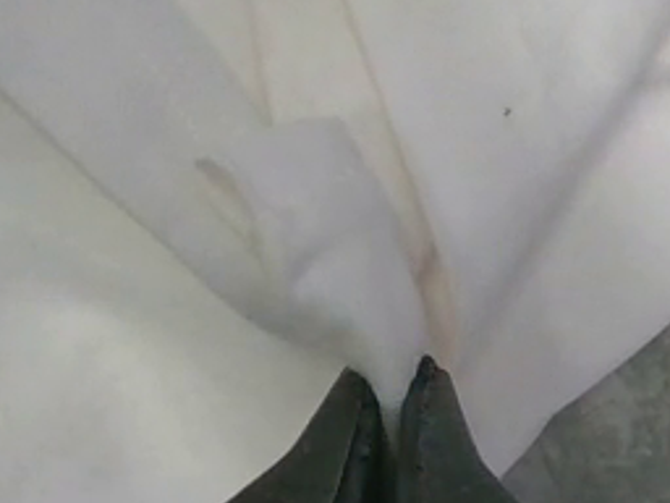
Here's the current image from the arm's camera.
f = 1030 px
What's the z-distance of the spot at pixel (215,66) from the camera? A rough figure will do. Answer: 17 cm.
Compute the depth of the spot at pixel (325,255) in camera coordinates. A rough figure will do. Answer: 16 cm.
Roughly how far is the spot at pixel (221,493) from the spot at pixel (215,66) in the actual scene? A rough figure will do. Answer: 7 cm.
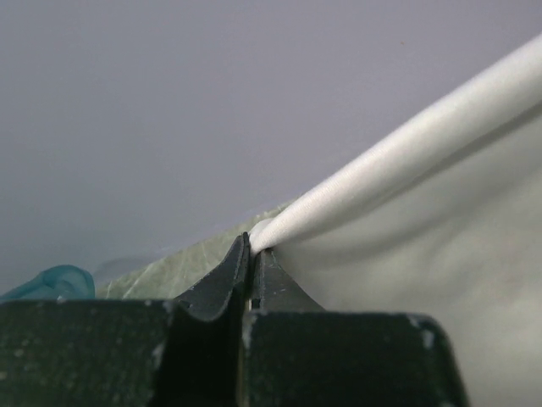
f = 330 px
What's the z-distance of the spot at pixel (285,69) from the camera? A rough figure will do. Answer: 25 cm.
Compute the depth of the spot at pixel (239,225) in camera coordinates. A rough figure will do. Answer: 37 cm.
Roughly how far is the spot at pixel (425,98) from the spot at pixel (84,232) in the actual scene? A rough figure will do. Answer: 37 cm.
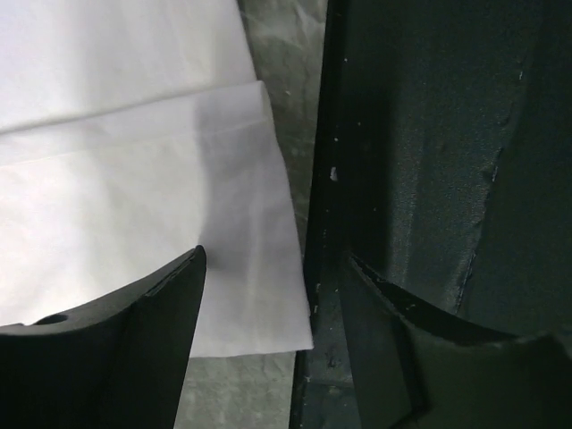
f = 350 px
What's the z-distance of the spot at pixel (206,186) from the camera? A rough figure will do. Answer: 15 cm.
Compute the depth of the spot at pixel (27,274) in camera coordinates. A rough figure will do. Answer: 16 cm.
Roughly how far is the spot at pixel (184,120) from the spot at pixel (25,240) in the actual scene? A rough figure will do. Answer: 10 cm.
